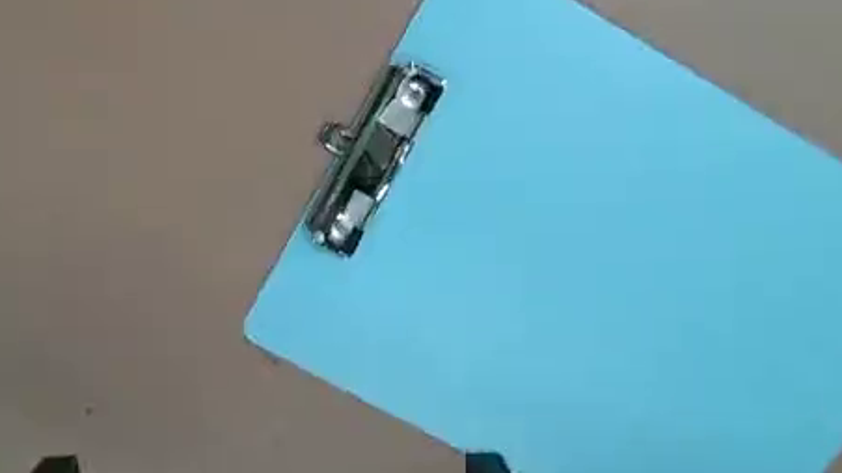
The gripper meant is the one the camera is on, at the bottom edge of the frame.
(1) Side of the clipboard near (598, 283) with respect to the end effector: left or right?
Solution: right
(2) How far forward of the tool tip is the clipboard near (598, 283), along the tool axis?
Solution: roughly 210 millimetres
